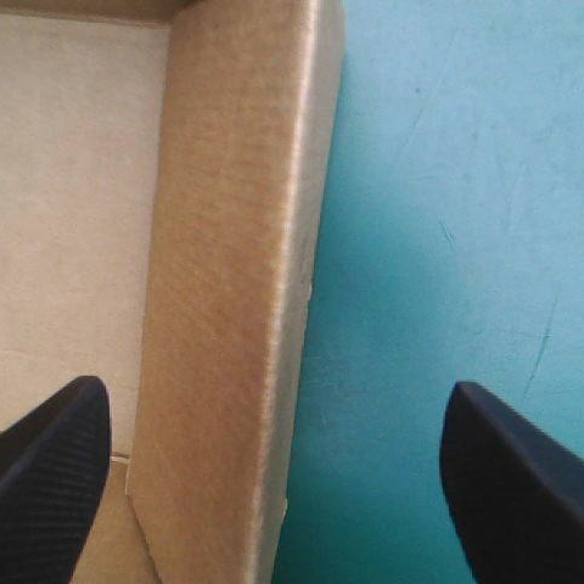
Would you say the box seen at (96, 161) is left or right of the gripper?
For alignment with the box seen at (96, 161), the direction of travel is left.

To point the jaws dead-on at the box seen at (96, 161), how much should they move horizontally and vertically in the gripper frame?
Aligning the claw with the box seen at (96, 161) in the tool frame takes 7.2 cm to the left and 2.6 cm up.

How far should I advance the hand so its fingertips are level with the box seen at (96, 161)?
For the fingertips to be even with the box seen at (96, 161), the arm must advance 14.0 cm.

